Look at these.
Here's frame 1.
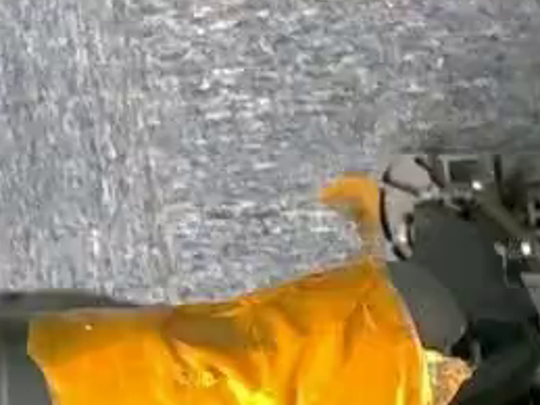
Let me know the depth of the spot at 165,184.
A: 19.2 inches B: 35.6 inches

B

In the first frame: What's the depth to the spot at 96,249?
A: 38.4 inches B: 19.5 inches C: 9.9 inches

A

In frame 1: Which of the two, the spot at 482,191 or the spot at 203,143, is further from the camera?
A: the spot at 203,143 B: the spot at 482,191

A

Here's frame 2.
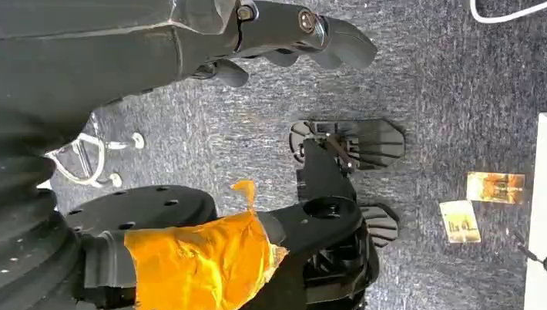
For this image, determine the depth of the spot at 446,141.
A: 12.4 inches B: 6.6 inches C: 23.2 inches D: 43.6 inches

C

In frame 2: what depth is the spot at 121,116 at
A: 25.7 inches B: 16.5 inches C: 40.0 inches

C

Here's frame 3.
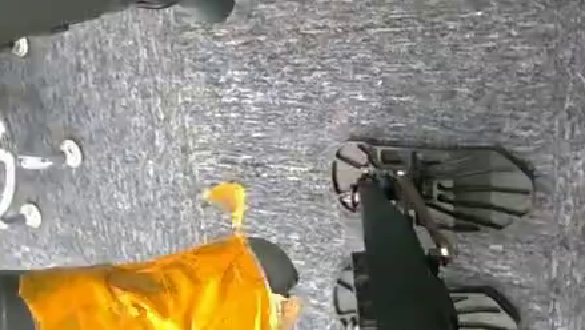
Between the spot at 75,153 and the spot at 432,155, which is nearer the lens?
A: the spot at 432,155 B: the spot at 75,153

A

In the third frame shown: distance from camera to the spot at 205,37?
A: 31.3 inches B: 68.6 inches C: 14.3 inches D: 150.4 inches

A

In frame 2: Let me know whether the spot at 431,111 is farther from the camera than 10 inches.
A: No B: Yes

B

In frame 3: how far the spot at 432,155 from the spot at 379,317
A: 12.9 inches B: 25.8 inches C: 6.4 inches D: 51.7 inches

A

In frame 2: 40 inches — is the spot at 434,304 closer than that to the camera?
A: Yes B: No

A

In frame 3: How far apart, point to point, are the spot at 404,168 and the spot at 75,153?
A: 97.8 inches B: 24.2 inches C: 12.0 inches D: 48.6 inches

B

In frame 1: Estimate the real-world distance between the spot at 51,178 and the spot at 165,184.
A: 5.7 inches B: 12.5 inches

A

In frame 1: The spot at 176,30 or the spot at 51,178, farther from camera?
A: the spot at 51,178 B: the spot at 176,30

A

